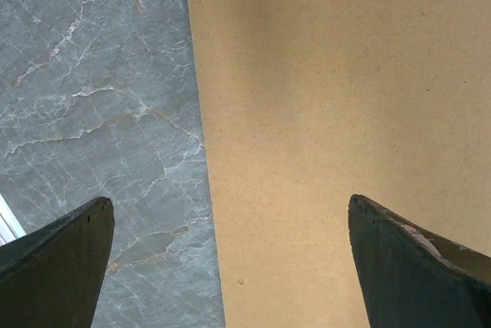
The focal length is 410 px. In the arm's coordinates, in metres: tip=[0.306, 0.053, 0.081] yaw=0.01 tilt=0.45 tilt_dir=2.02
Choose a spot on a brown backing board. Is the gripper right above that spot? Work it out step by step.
Brown backing board: at (412, 47)
Where the gripper would land: (257, 127)
Gap right in the picture ≈ 0.067 m
Gap up in the picture ≈ 0.044 m
Picture right, in the arm's axes = (cos(yaw), sin(yaw)) = (cos(0.01), sin(0.01)) = (1.000, 0.010)
Picture up, in the arm's axes = (-sin(yaw), cos(yaw)) = (-0.010, 1.000)
Move = gap right × picture right + gap up × picture up = 0.067 × (1.000, 0.010) + 0.044 × (-0.010, 1.000) = (0.067, 0.045) m
Target = tip + move = (0.306, 0.053) + (0.067, 0.045) = (0.373, 0.098) m
Distance to move = √(0.067² + 0.045²) = 0.081 m
Lined up (within 0.02 m)? 0.081 ≥ 0.02, so no
